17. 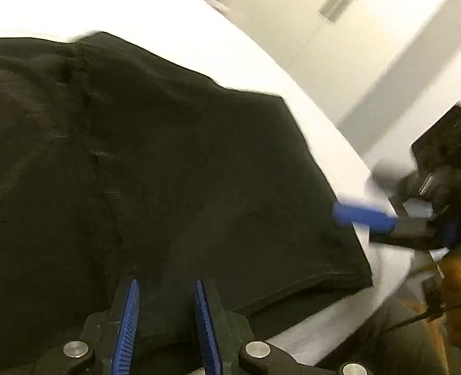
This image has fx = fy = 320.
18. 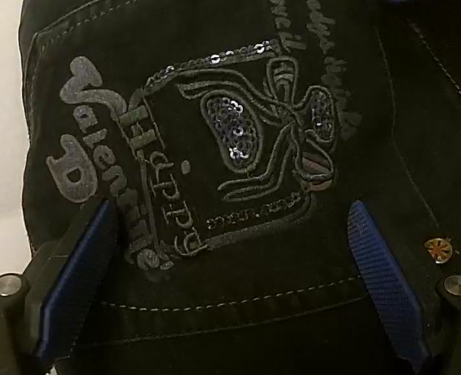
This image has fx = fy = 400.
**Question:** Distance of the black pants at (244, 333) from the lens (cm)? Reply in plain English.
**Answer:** Around 11.3 centimetres.

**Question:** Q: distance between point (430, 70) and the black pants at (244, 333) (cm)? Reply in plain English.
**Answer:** 11.3 centimetres or so.

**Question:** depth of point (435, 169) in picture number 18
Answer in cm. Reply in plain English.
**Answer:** Approximately 12.8 centimetres.

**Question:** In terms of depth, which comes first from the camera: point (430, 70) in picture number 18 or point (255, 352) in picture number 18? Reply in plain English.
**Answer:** Point (255, 352) in picture number 18, I think.

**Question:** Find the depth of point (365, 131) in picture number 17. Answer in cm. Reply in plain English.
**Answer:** The depth is 165.1 centimetres.

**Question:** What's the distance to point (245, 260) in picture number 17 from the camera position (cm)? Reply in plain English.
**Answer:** Around 18.3 centimetres.

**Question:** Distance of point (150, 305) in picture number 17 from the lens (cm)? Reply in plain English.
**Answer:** Looks like 13.5 centimetres.

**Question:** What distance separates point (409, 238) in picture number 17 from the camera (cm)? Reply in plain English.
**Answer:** Close to 25.2 centimetres.

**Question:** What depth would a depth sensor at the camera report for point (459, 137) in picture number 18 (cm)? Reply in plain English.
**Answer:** It's roughly 13.0 centimetres from the lens.

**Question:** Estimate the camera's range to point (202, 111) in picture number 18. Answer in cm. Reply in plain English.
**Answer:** About 12.7 centimetres from the camera.

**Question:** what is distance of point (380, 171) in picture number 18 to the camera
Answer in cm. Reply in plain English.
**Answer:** About 12.9 centimetres from the camera.

